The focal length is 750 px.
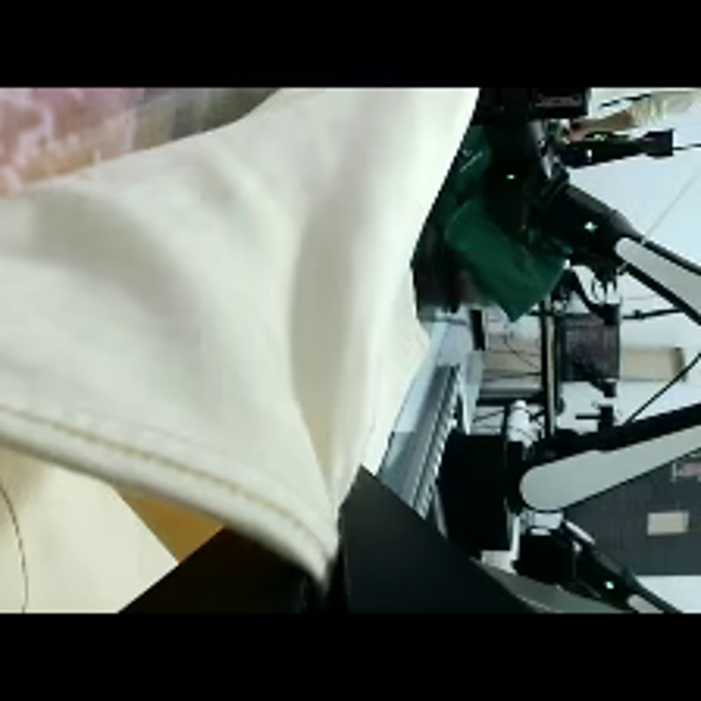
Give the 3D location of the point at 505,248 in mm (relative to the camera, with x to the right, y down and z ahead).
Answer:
(228, -144, 955)

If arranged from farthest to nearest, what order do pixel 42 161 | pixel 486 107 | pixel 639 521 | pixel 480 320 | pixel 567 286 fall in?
1. pixel 567 286
2. pixel 639 521
3. pixel 480 320
4. pixel 486 107
5. pixel 42 161

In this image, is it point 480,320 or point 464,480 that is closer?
point 464,480

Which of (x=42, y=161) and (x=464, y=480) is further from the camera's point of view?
(x=464, y=480)

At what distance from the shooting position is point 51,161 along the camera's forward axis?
1.014ft

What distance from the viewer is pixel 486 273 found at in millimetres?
952

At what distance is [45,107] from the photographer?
12.07 inches

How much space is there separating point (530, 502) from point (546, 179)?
15.28 inches

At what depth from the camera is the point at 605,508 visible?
5.941ft

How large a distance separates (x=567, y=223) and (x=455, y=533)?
0.401 meters

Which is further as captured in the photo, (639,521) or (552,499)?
(639,521)

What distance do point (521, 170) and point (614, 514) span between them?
1162mm

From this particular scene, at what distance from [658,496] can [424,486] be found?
1.237 meters

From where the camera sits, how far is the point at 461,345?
1.126 metres

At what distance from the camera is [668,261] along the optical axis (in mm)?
869

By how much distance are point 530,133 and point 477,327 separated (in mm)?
454

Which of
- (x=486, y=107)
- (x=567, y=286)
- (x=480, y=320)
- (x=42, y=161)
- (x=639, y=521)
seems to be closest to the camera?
(x=42, y=161)

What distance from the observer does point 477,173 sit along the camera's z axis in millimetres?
914

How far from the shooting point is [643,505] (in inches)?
70.93

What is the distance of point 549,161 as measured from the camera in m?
0.917

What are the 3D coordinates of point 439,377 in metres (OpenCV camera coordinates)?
(0.146, 0.020, 0.966)

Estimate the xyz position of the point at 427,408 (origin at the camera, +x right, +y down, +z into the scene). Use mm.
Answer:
(120, 56, 895)

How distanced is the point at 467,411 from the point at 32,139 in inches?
34.30
